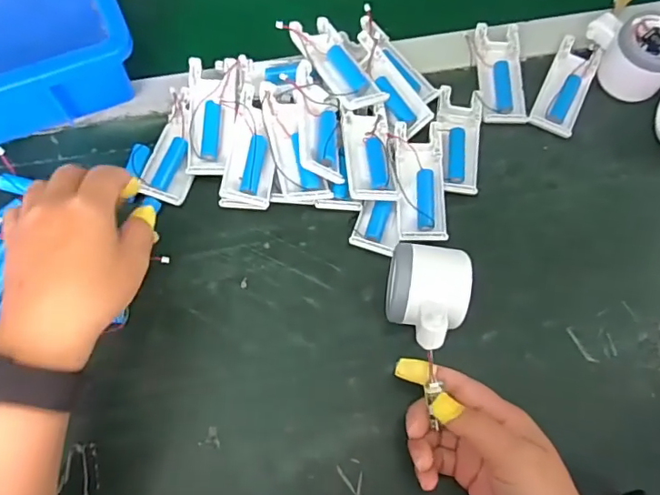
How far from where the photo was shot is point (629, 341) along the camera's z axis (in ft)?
1.312

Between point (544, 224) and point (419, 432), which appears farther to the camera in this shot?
point (544, 224)

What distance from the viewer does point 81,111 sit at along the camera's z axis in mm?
460

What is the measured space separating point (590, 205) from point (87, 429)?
0.437 metres

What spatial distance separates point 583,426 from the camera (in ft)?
1.236

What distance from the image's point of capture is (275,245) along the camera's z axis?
43.1cm

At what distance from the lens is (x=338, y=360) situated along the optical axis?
0.393 m

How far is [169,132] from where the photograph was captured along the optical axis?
45.8 cm

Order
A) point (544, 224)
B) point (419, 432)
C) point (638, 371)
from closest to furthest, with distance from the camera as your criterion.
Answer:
1. point (419, 432)
2. point (638, 371)
3. point (544, 224)

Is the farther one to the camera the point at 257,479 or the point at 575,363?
the point at 575,363

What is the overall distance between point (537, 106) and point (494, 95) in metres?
0.041

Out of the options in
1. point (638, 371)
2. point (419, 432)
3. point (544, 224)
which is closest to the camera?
point (419, 432)

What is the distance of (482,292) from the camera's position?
409 mm

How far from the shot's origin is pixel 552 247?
1.407 ft

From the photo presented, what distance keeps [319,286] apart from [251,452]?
0.441ft

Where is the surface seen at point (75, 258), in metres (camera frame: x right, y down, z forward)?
(-0.141, 0.007, 0.295)

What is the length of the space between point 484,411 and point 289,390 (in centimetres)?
14.0

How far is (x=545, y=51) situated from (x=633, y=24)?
74 millimetres

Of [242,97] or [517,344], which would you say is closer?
[517,344]

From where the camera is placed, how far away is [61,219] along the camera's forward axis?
30.4 cm

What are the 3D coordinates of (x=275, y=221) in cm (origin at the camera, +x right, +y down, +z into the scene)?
(-4.5, -2.0, 43.8)

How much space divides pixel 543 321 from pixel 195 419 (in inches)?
10.84

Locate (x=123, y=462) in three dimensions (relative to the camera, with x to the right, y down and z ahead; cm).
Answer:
(-14.5, 15.2, 36.2)
